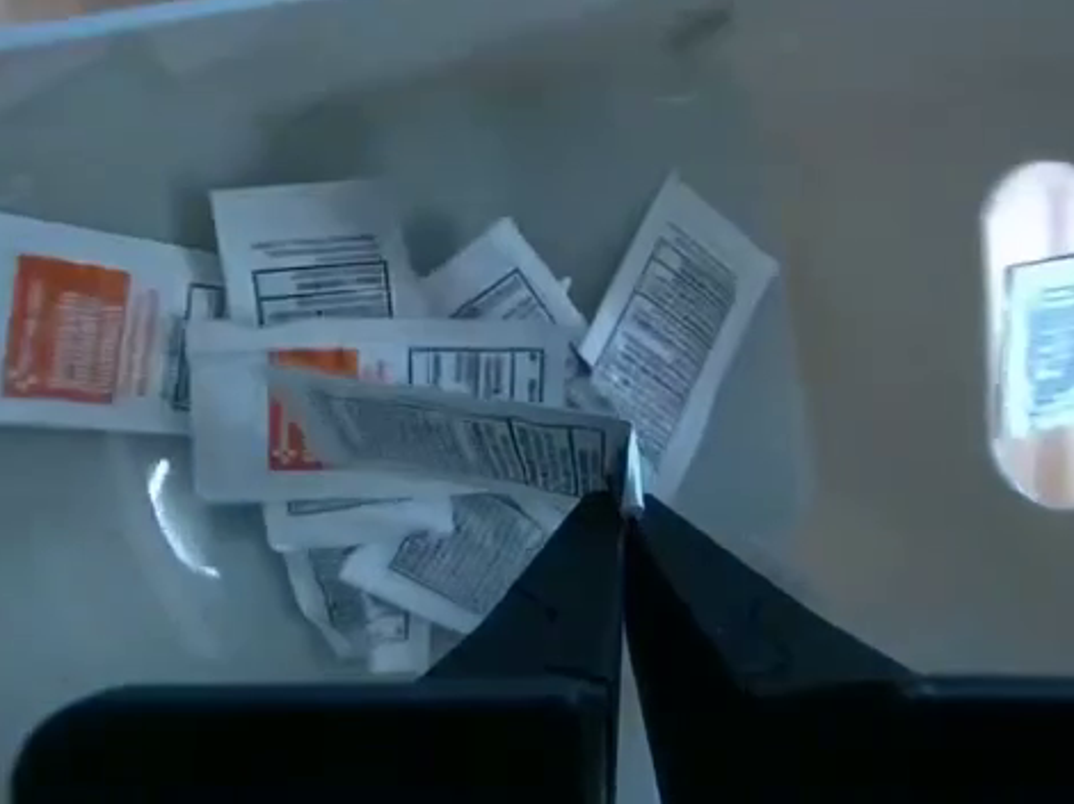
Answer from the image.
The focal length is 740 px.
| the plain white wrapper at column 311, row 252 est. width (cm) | 3.0 |
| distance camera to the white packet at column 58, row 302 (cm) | 11.2 |
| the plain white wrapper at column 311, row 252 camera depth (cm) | 12.6 |
